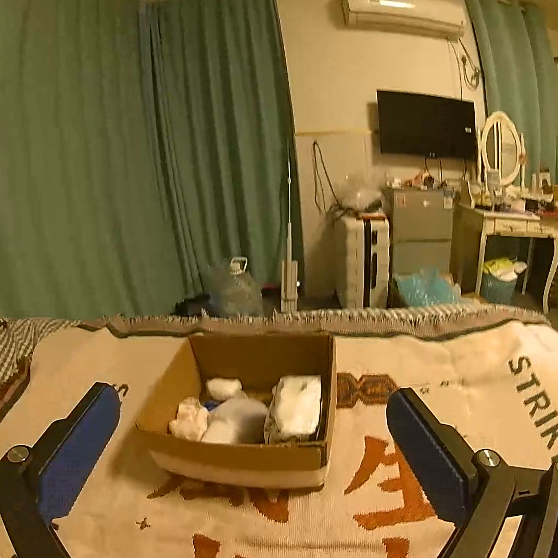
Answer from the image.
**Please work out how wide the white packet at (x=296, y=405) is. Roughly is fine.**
Roughly 55 millimeters.

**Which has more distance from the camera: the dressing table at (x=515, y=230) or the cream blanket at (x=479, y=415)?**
The dressing table is farther.

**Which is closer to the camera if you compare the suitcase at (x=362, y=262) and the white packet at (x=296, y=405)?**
The white packet.

